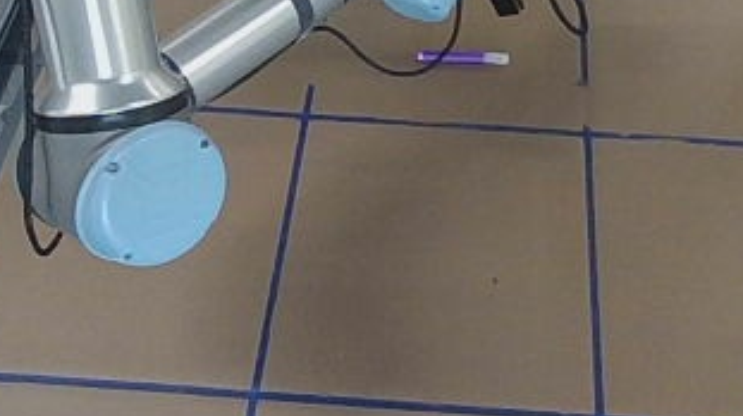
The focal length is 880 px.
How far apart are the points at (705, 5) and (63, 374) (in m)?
1.055
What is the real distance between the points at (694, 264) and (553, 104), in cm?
30.1
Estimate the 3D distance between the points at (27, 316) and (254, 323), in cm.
27.9
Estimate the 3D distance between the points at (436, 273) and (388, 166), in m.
0.172
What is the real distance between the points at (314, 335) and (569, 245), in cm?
34.5
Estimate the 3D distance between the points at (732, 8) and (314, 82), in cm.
66.2
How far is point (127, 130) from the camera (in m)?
0.648
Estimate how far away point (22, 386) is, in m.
1.031
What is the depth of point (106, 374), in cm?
103.7
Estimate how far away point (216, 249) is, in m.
1.133
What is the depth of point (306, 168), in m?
1.204
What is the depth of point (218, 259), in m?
1.124
